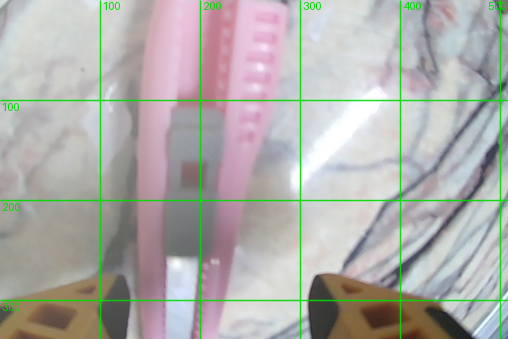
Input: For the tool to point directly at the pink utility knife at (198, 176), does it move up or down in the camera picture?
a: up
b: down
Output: a
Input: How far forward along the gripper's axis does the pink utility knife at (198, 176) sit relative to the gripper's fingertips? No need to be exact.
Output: 0.01 meters
